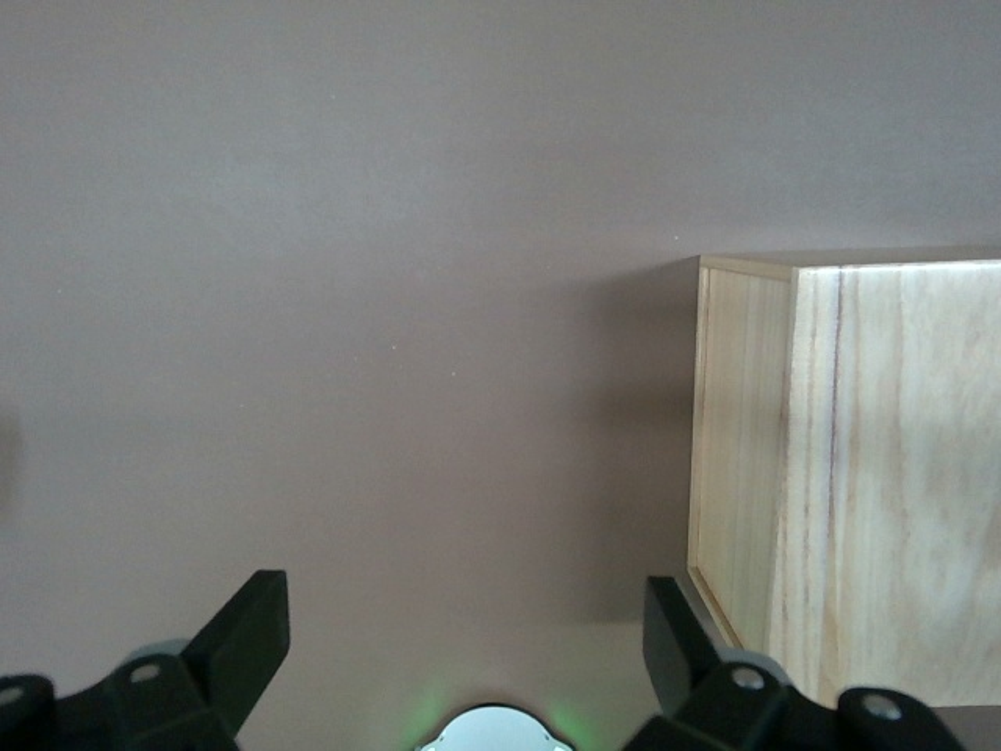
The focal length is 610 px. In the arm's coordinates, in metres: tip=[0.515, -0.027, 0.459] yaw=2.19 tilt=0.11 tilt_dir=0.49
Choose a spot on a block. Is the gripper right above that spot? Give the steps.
Block: pixel (846, 531)
Going straight down, the gripper lands at: (501, 354)
Gap right in the image ≈ 0.250 m
Gap up in the image ≈ -0.101 m
Image right, in the arm's axes = (cos(yaw), sin(yaw)) = (cos(2.19), sin(2.19)) = (-0.580, 0.814)
Image up, in the arm's axes = (-sin(yaw), cos(yaw)) = (-0.814, -0.580)
Move = gap right × image right + gap up × image up = 0.250 × (-0.580, 0.814) + (-0.101) × (-0.814, -0.580) = (-0.063, 0.262) m
Target = tip + move = (0.515, -0.027) + (-0.063, 0.262) = (0.452, 0.235) m
Length of the move = √((-0.063)² + 0.262²) = 0.269 m
Lined up (within 0.02 m)? 0.269 ≥ 0.02, so no
